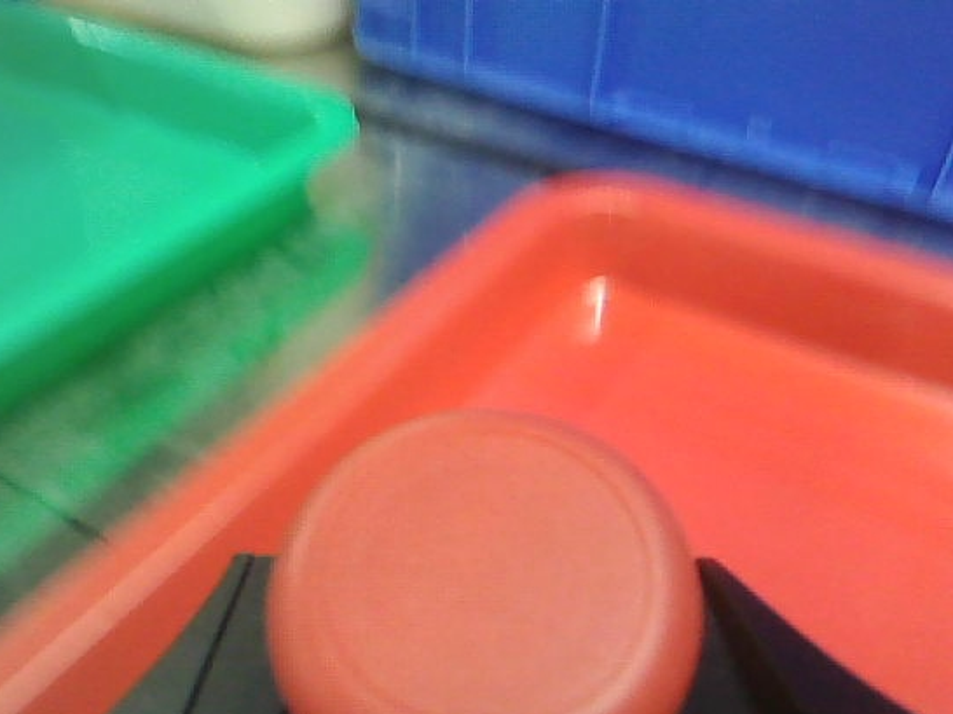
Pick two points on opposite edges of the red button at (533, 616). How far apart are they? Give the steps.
Physical size ~ 4.3 cm
Opposite edges: (267, 616), (702, 616)
Apparent size = 702 - 267 = 435 px
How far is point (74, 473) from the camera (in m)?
0.23
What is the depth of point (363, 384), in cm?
21.4
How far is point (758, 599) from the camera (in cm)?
10.6
